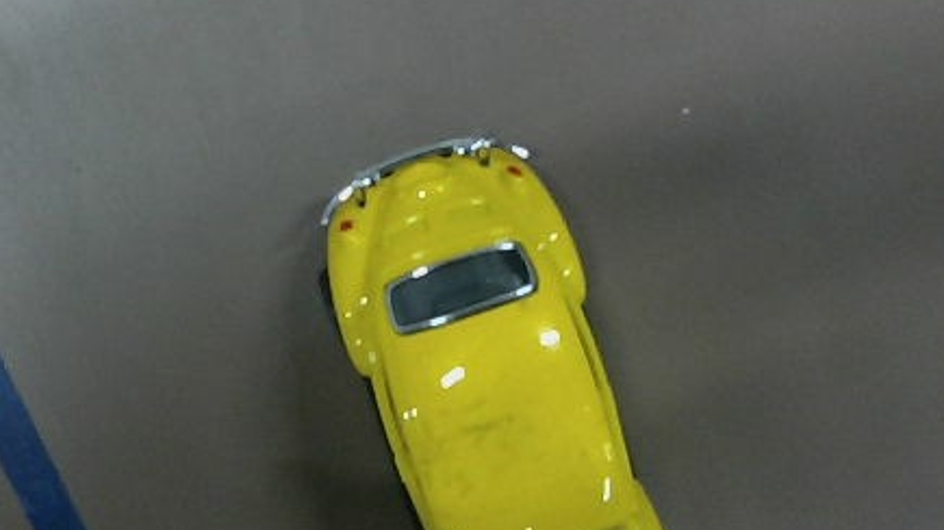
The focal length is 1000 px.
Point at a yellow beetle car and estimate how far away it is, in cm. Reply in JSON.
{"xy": [452, 283], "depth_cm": 17.5}
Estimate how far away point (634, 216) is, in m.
0.204
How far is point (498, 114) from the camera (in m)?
0.201
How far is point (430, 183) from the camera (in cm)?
18.4
